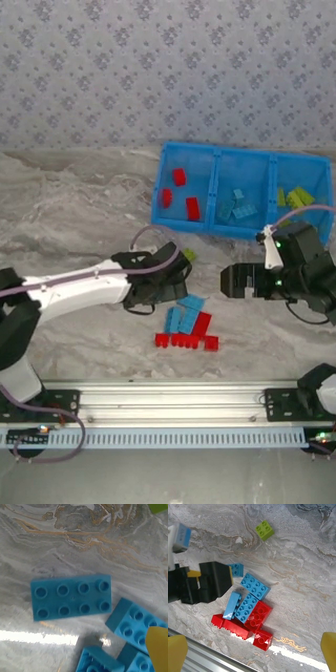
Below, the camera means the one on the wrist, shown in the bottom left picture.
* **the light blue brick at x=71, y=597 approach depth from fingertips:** 0.03 m
